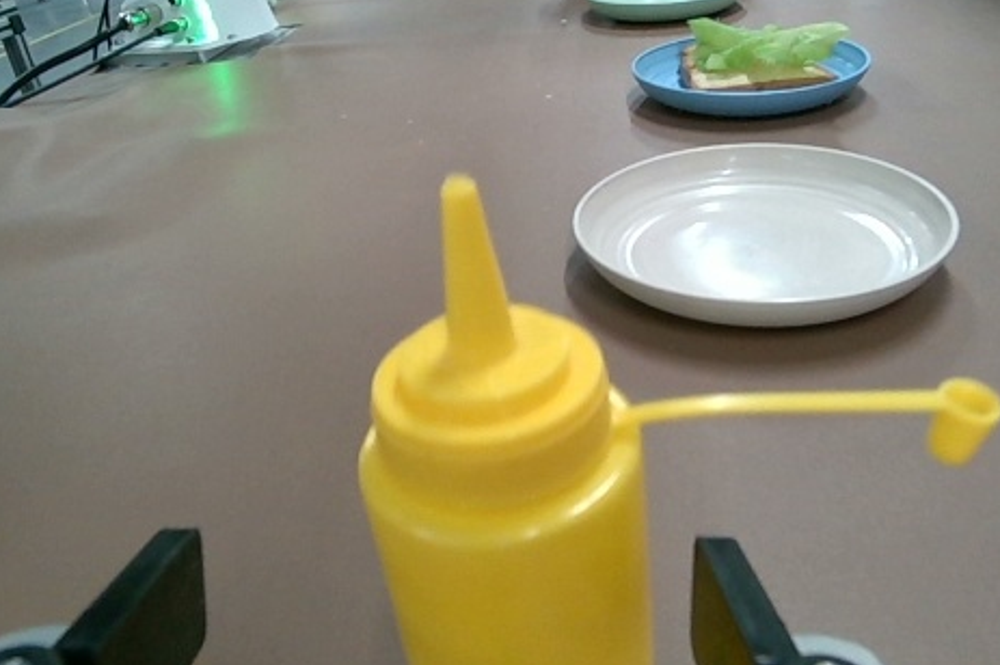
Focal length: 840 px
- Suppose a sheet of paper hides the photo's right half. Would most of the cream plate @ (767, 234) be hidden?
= yes
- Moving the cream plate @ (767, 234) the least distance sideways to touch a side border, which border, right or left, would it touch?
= right
